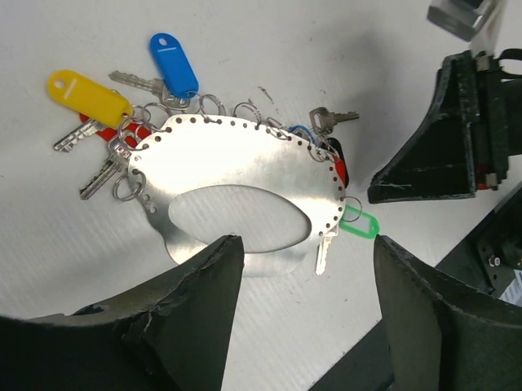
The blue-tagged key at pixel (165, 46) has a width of 2.1 centimeters.
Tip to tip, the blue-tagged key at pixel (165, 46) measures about 4.9 centimeters.
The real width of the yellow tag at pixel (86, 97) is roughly 2.2 centimeters.
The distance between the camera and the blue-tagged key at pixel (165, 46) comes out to 25.5 centimeters.
